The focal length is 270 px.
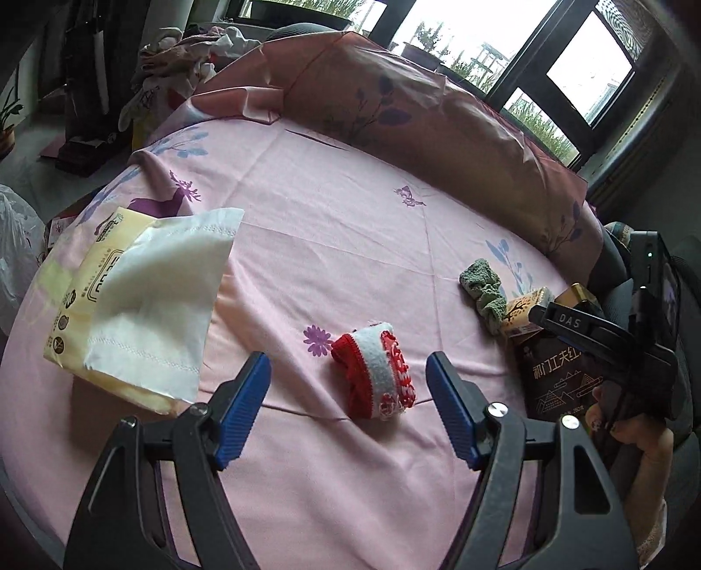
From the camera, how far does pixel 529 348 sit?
0.286 m

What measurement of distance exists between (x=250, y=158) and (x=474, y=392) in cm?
34.3

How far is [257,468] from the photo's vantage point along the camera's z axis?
137 mm

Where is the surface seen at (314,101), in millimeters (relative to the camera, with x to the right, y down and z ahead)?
(-73, -365, 436)

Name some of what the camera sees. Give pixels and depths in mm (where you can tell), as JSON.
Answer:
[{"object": "pink sheet", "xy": [329, 246], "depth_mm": 276}, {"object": "pink pillow", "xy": [438, 132], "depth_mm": 459}, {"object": "green cloth", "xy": [482, 290], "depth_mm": 315}, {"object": "yellow tissue pack", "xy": [75, 298]}]

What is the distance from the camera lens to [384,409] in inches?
7.09

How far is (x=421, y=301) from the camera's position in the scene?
288mm

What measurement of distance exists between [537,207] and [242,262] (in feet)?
2.236

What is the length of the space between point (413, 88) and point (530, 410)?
58.0 centimetres

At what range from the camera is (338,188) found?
0.340 m

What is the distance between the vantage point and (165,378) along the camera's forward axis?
10.6 centimetres

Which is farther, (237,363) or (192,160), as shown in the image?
(192,160)

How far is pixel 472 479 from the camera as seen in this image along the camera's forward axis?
182 mm

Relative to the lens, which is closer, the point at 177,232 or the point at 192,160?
the point at 177,232

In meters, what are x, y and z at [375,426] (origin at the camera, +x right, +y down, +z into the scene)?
(0.019, 0.108, 0.187)

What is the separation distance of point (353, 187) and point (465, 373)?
0.277 meters

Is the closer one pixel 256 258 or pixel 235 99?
pixel 256 258

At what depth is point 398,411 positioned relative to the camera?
0.598 feet
